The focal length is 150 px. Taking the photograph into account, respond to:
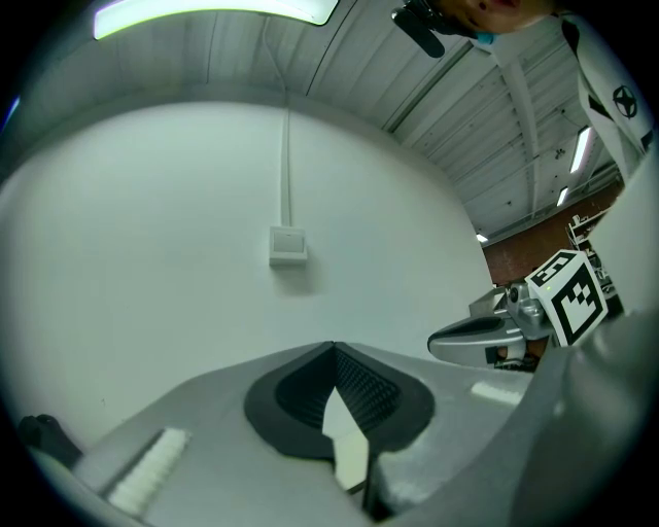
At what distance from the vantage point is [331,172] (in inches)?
21.19

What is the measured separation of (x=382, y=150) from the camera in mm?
837

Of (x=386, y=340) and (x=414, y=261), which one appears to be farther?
(x=414, y=261)

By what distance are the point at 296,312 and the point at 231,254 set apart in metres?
0.197

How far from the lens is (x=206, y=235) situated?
301mm

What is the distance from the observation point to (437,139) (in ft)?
3.706

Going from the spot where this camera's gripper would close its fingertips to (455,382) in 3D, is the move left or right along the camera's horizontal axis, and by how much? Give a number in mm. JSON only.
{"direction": "right", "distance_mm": 44}

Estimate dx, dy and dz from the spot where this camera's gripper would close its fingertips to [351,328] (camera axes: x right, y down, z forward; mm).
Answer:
(47, 110, 273)

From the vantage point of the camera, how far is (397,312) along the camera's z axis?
46.5 cm

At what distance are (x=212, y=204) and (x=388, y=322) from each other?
0.589m

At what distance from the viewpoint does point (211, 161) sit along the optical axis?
35.2cm

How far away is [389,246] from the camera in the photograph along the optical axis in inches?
21.38

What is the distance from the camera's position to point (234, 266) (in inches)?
12.26

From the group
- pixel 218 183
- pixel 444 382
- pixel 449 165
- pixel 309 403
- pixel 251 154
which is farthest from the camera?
pixel 449 165

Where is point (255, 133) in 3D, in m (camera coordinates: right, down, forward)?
(-0.284, -0.508, 0.454)

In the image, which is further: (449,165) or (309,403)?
(449,165)

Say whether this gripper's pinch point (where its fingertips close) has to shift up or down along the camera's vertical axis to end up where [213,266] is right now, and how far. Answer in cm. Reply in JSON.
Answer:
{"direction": "up", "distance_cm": 5.2}

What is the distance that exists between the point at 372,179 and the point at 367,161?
0.476 ft

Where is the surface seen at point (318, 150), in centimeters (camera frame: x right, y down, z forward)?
(-4.8, -47.6, 55.6)

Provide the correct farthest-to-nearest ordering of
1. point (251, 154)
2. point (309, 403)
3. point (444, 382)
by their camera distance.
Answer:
1. point (251, 154)
2. point (309, 403)
3. point (444, 382)

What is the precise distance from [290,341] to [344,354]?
0.266 meters

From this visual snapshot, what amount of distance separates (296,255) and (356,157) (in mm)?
628

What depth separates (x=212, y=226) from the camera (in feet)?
1.023

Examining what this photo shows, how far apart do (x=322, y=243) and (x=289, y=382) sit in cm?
38.2

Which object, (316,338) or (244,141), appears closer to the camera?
(316,338)

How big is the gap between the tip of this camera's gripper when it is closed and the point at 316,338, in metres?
0.258

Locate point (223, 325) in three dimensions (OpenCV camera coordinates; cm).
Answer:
(-21.4, 12.2, 26.7)
